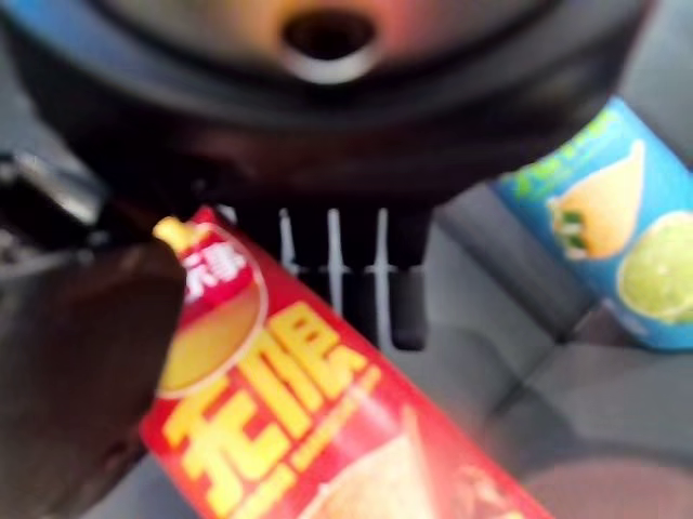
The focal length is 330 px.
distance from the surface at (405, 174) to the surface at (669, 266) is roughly 6.0 in
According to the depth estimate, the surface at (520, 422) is 8.0 in from the camera.
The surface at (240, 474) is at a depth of 3.1 in.
